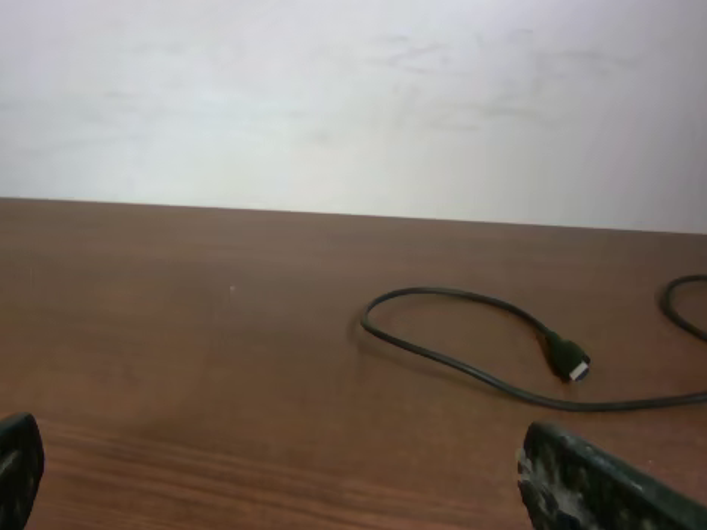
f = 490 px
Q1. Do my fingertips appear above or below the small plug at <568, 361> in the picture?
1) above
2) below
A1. 2) below

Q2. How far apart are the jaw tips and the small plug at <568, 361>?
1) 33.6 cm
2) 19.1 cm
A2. 1) 33.6 cm

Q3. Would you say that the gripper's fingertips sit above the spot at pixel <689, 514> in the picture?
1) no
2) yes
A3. 2) yes

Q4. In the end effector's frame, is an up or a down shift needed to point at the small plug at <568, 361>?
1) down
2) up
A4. 1) down

